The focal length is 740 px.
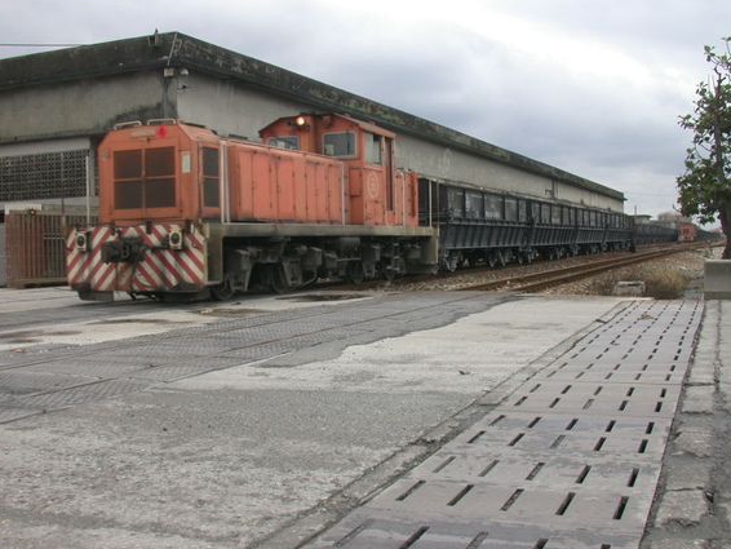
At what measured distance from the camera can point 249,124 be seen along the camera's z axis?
22335 mm

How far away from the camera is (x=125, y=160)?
12.8m

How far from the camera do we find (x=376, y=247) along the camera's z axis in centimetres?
1663

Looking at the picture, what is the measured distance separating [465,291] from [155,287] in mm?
5702

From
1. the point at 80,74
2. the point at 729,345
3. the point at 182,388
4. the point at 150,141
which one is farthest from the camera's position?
the point at 80,74

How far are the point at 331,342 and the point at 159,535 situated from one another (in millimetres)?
4829

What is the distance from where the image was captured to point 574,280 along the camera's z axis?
1862 centimetres

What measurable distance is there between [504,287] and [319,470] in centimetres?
1289

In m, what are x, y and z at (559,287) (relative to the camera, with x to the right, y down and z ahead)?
(4.44, 0.29, 16.91)

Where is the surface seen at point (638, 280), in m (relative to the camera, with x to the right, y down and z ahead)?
(5.91, 0.14, 16.06)

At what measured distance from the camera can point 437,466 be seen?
3598 mm

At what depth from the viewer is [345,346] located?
7.37m

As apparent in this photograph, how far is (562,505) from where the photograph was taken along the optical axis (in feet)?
10.2

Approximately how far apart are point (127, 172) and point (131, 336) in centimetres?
529

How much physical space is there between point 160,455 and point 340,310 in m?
7.03

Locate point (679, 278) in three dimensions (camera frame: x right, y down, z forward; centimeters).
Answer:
(793, 10, 1871)

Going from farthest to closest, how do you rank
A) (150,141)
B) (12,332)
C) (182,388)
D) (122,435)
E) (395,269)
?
(395,269), (150,141), (12,332), (182,388), (122,435)

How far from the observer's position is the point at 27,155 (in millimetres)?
22253

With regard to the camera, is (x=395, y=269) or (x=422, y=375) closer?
(x=422, y=375)

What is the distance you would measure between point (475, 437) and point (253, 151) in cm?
1005

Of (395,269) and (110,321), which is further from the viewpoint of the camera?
(395,269)

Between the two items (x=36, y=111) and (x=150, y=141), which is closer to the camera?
(x=150, y=141)

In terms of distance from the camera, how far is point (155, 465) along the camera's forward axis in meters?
3.65
